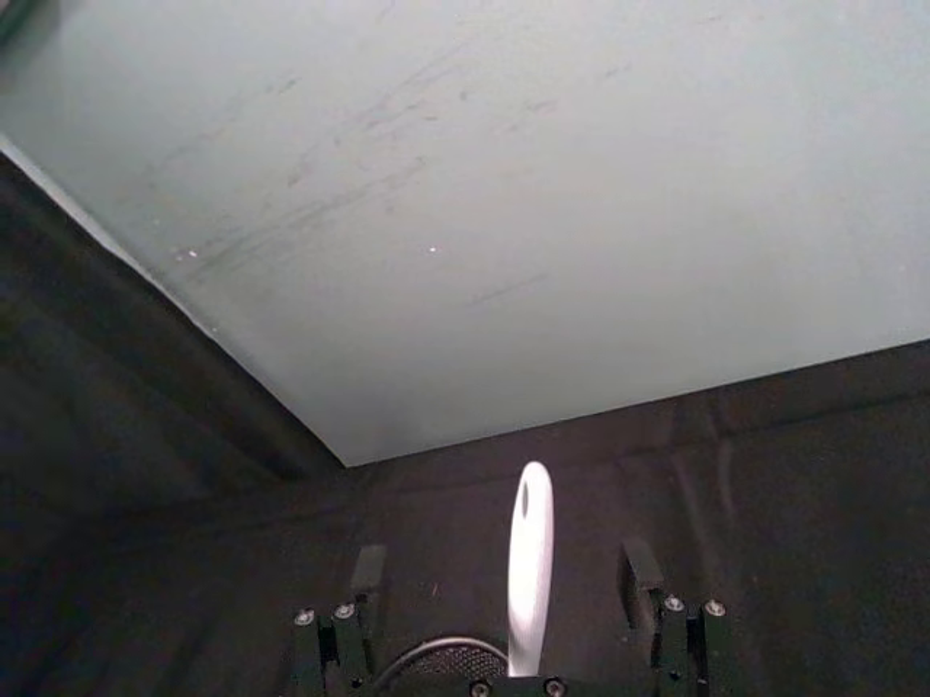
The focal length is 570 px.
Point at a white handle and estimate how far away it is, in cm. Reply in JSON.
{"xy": [531, 529], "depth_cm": 14.9}
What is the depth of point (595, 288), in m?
0.691
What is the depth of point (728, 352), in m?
0.714
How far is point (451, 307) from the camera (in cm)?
75.7
